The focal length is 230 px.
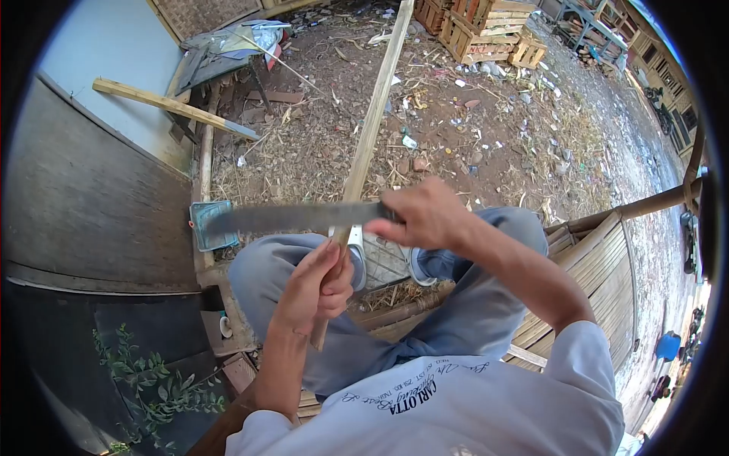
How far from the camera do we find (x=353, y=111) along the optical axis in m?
1.357

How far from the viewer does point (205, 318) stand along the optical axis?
3.302 ft

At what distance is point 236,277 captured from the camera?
294mm

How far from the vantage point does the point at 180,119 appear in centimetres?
103.2

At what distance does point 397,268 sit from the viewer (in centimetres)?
74.0

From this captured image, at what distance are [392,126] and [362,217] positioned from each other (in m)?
1.238

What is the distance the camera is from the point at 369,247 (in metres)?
0.753

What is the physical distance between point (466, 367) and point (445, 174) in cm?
116.9

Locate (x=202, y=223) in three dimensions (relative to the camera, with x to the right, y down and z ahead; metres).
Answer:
(-0.885, -0.008, 1.086)

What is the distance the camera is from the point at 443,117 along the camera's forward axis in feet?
4.387

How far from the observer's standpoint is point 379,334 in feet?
2.838

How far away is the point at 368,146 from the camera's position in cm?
24.0

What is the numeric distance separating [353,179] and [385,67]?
5.86 inches

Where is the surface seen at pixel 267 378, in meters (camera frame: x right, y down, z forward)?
(-0.133, 0.218, 0.259)

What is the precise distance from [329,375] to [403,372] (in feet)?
0.404

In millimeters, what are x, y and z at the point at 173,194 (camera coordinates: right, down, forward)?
(-1030, -168, 967)
